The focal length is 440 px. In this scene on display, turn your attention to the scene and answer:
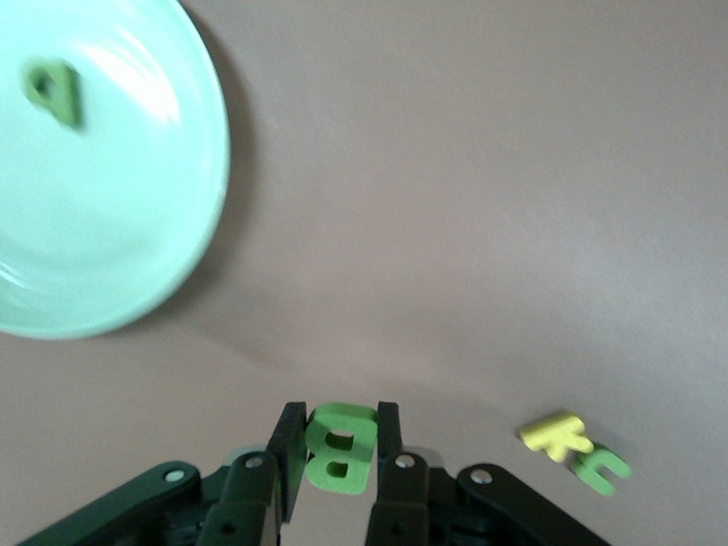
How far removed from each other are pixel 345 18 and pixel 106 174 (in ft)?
0.493

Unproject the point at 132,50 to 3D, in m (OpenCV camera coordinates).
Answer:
(-0.120, -0.116, 0.223)

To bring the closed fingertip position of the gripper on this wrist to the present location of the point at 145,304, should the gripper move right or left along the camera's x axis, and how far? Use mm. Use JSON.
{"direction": "left", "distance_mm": 102}

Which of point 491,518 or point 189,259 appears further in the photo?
point 189,259

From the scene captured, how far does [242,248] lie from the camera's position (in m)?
0.243

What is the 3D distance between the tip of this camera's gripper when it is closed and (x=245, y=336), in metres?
0.109

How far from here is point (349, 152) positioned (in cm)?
23.3

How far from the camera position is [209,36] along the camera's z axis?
226 mm

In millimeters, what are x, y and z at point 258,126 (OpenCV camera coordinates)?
(-57, -80, 232)

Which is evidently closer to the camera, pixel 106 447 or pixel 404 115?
pixel 404 115

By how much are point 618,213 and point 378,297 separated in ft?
0.445

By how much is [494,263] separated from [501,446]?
0.108m

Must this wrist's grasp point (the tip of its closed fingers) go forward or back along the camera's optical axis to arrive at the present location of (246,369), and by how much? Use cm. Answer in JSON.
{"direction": "forward", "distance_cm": 9.0}

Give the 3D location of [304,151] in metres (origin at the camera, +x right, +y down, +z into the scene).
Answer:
(-0.034, -0.067, 0.233)

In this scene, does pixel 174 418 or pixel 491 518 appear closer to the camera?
pixel 491 518

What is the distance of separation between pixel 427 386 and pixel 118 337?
0.180 metres

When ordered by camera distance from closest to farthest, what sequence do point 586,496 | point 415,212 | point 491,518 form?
point 491,518
point 415,212
point 586,496

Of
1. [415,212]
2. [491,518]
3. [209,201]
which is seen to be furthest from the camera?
[415,212]

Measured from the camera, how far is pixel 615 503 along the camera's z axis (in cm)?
26.0

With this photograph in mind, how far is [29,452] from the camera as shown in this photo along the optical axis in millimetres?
268

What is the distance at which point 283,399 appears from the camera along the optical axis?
0.256 metres

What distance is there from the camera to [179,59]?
217 millimetres

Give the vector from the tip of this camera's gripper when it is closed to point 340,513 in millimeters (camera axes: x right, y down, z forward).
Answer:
(-6, 82, 103)

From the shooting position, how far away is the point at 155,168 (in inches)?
9.16

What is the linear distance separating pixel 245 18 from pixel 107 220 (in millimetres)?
129

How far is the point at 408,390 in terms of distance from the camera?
25.3 centimetres

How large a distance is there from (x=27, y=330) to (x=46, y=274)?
3.3 centimetres
